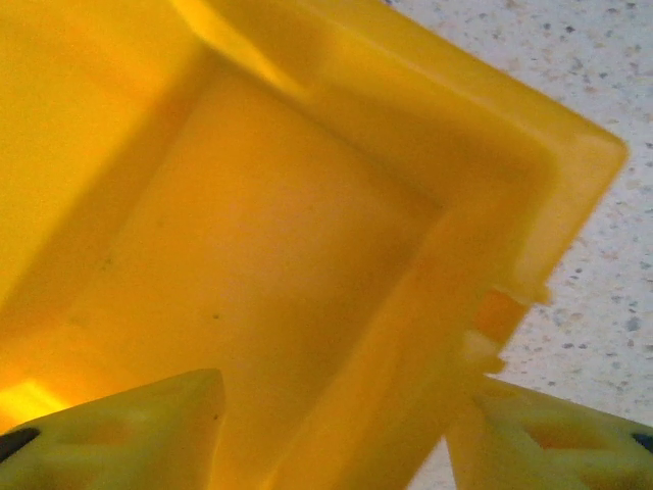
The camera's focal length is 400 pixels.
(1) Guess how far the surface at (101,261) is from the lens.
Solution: ~0.152 metres
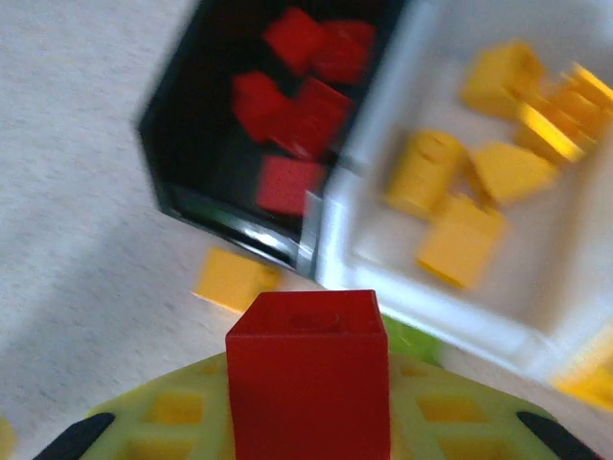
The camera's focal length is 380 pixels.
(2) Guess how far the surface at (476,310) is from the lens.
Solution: ~0.176 metres
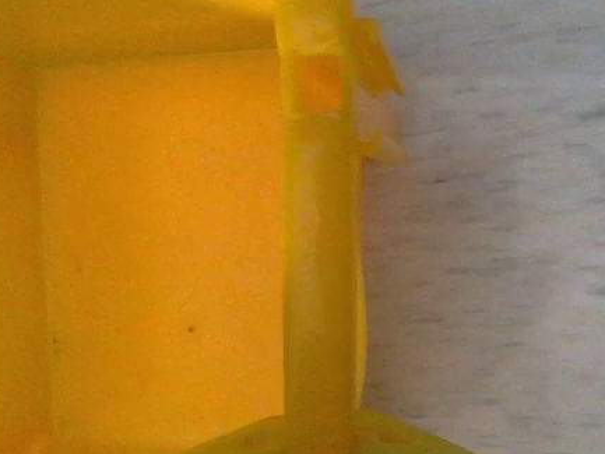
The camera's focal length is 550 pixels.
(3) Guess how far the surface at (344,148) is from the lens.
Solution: ~0.071 metres
